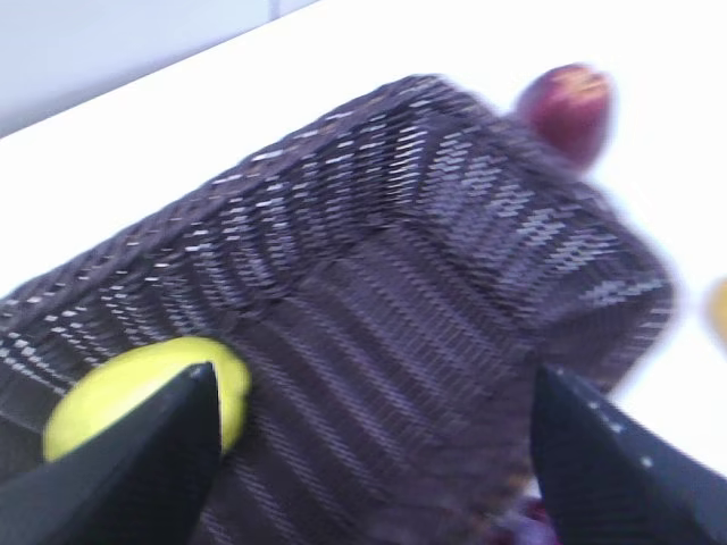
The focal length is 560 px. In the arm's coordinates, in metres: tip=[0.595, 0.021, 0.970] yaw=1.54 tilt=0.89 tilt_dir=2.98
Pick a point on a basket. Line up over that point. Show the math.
Basket: at (454, 261)
Where the gripper would land: (310, 508)
Gap right in the picture ≈ 0.090 m
Gap up in the picture ≈ 0.156 m
Picture right, in the arm's axes = (cos(yaw), sin(yaw)) = (cos(1.54), sin(1.54)) = (0.031, 1.000)
Picture up, in the arm's axes = (-sin(yaw), cos(yaw)) = (-1.000, 0.031)
Move = gap right · picture right + gap up · picture up = 0.090 · (0.031, 1.000) + 0.156 · (-1.000, 0.031) = (-0.153, 0.095) m
Goal = tip + move = (0.595, 0.021) + (-0.153, 0.095) = (0.442, 0.116) m
Length of the move = √((-0.153)² + 0.095²) = 0.180 m
Already lined up (within 0.02 m)? 0.180 ≥ 0.02, so no
